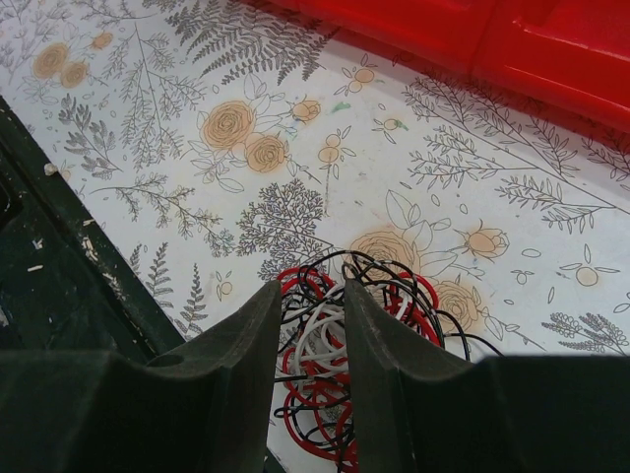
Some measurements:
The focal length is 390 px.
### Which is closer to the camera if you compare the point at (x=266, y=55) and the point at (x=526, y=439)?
point at (x=526, y=439)

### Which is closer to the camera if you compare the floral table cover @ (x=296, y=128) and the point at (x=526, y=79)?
point at (x=526, y=79)

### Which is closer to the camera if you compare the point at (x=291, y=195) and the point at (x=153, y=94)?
point at (x=291, y=195)

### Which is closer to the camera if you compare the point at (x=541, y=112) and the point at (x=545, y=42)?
point at (x=545, y=42)

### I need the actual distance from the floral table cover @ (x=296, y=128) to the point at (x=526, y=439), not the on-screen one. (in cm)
24.2

